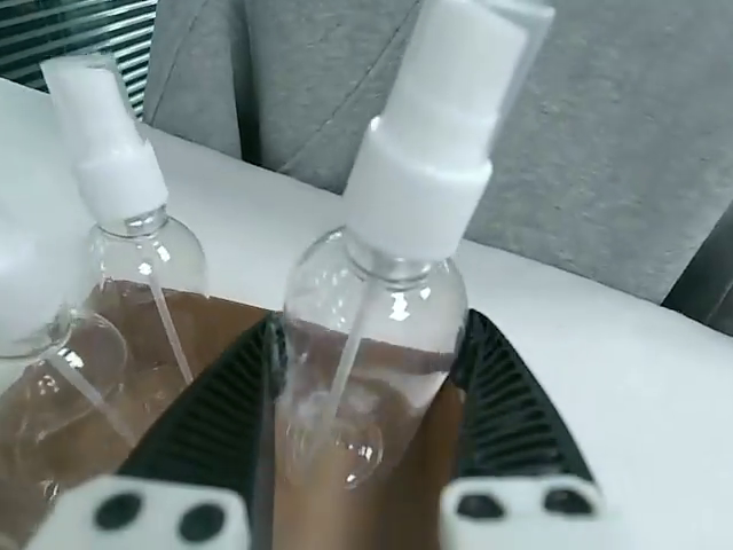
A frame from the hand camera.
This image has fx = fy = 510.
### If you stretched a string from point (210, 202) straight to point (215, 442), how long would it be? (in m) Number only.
0.357

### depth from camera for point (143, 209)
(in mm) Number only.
162

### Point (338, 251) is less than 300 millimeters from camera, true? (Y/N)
Y

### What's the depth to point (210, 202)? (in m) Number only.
0.418

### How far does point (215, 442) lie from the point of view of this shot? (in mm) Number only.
89

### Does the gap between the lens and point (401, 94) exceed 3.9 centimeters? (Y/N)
Y

